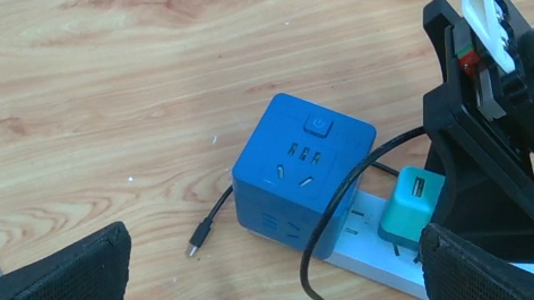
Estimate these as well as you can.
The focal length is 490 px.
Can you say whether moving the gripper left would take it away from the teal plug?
yes
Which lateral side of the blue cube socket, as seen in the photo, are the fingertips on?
left
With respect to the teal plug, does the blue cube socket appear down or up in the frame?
up
